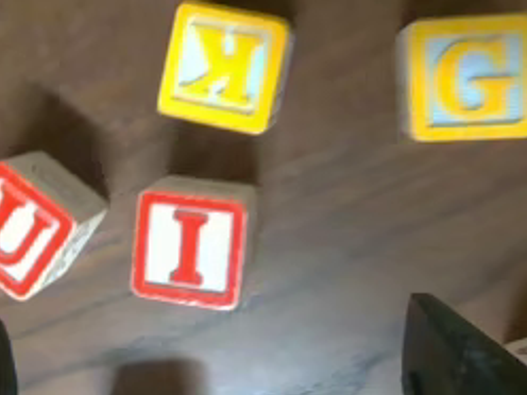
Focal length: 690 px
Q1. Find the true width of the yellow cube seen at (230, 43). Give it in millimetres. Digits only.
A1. 31

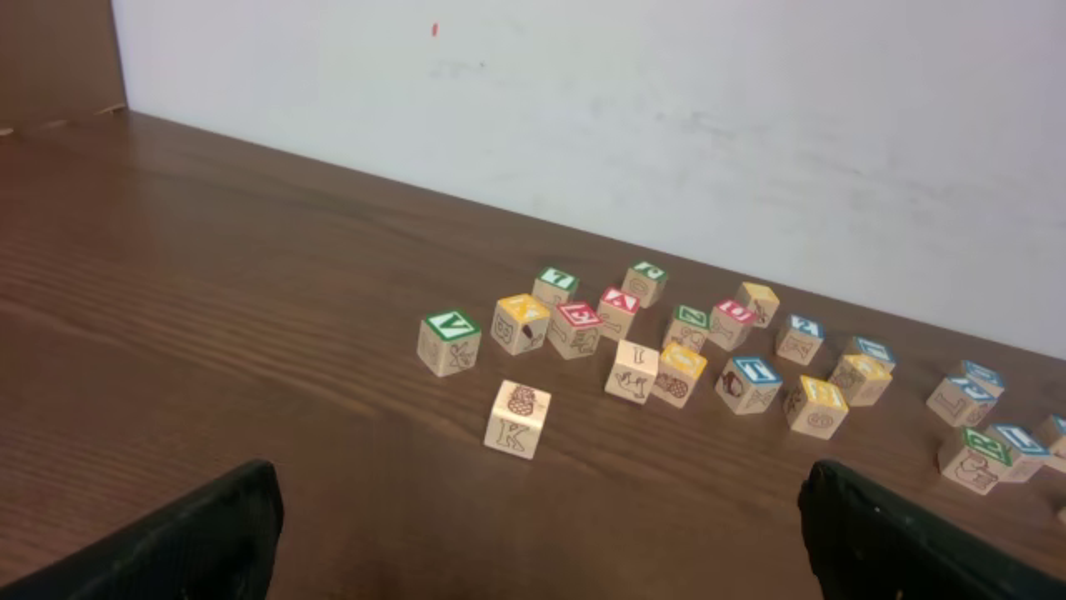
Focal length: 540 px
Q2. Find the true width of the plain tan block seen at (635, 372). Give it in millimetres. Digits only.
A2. 29

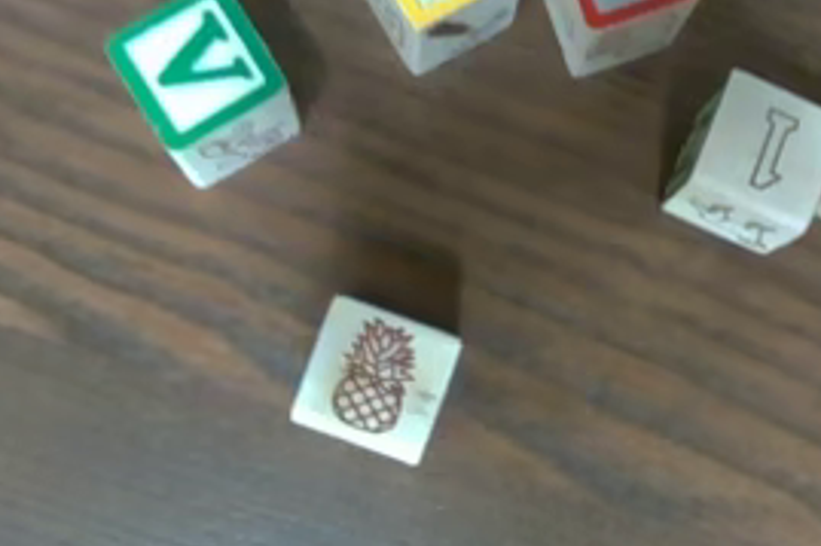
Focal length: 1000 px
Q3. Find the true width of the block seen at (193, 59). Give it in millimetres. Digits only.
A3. 29

